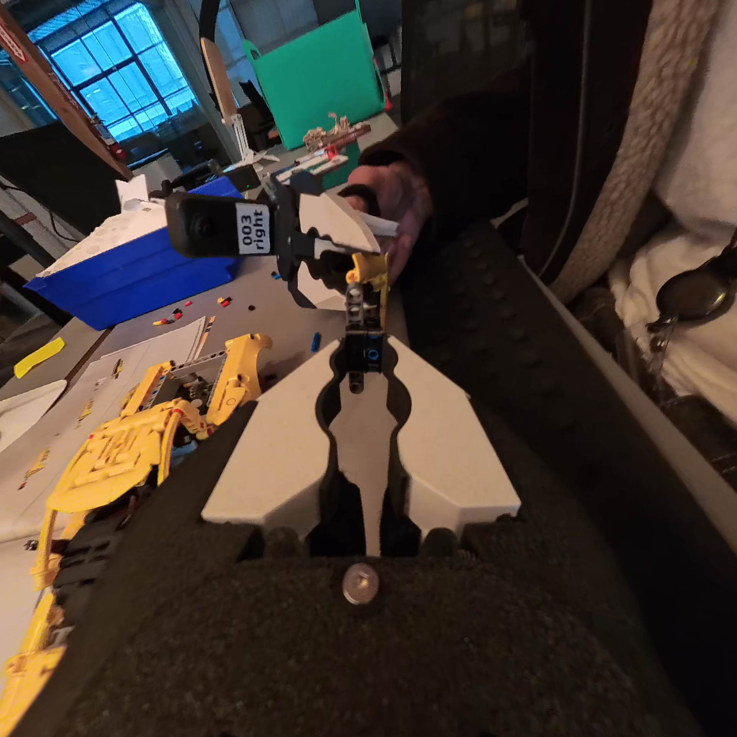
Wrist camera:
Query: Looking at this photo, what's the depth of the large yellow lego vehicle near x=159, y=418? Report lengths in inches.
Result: 7.4 in, roughly.
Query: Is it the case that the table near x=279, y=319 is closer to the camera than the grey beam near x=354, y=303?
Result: no
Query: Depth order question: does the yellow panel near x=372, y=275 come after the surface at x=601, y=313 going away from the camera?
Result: no
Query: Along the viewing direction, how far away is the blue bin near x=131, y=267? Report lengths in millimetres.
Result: It's about 444 mm away.
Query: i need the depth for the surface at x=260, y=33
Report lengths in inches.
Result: 195.0 in.
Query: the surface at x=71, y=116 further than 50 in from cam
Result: yes
